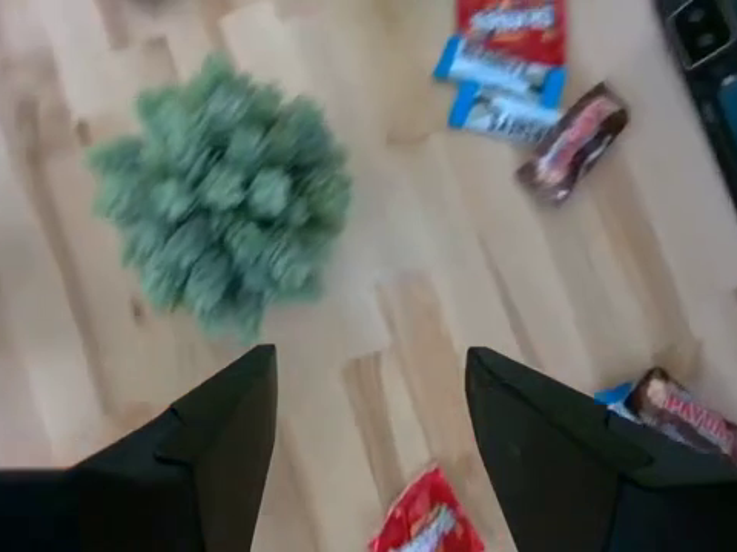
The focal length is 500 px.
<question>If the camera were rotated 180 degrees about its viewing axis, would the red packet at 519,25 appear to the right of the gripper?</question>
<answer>no</answer>
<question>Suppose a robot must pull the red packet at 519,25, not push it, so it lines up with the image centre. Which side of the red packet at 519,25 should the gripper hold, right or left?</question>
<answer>left</answer>
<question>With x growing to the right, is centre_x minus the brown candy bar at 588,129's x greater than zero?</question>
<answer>no</answer>
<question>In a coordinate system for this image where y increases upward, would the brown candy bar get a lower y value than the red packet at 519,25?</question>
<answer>yes</answer>
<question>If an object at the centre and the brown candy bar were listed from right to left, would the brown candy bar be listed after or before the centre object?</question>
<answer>before</answer>
